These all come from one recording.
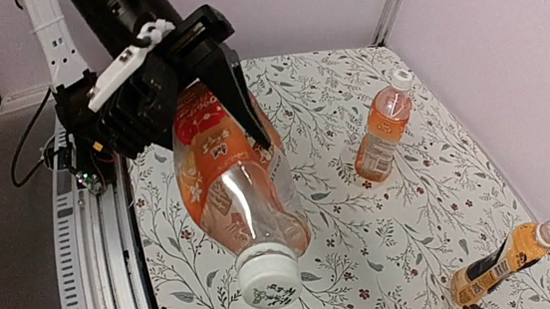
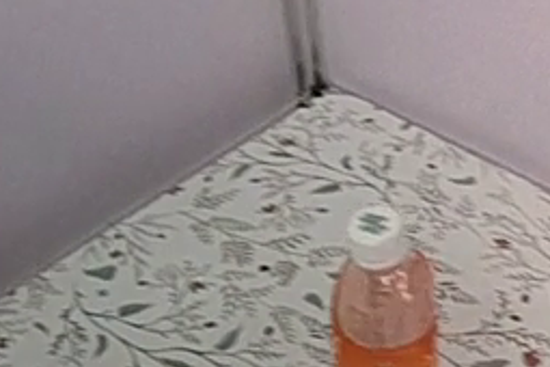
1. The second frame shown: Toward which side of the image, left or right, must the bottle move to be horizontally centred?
left
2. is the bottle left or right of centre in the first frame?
right
